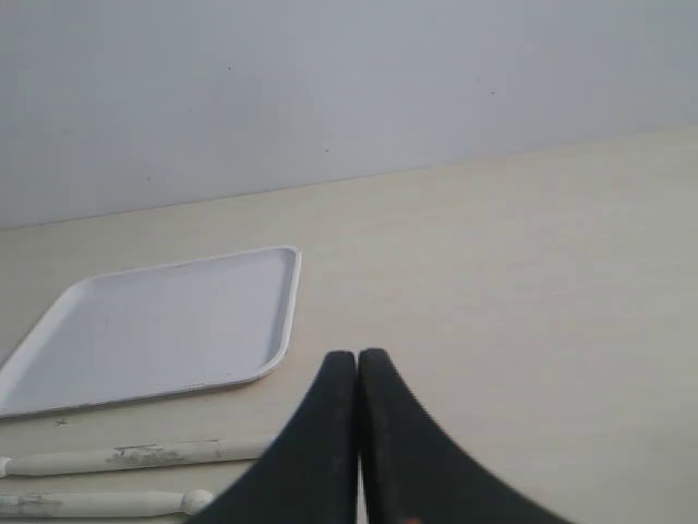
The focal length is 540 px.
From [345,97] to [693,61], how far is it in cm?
39.4

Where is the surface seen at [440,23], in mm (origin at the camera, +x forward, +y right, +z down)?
(599, 103, -240)

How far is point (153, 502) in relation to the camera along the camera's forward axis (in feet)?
1.101

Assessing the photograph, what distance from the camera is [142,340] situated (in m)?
0.480

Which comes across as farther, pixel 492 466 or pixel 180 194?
pixel 180 194

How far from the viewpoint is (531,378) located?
0.366 metres

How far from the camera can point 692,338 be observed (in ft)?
1.217

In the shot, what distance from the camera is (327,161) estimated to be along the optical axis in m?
0.701

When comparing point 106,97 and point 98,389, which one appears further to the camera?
point 106,97

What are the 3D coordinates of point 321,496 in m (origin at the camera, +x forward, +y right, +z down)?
(0.066, -0.003, 0.031)

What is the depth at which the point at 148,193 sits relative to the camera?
0.745m

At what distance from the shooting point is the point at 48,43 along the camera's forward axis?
2.086ft

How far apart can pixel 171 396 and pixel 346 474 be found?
1.234ft

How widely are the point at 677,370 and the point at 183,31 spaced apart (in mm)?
581

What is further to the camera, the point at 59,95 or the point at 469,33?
the point at 59,95

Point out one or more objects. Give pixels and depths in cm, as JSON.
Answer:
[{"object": "tray", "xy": [154, 329], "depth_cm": 49.1}, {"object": "drumsticks", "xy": [136, 455], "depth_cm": 36.8}]

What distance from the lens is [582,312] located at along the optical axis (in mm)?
412

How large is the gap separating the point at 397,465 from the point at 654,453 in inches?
11.77
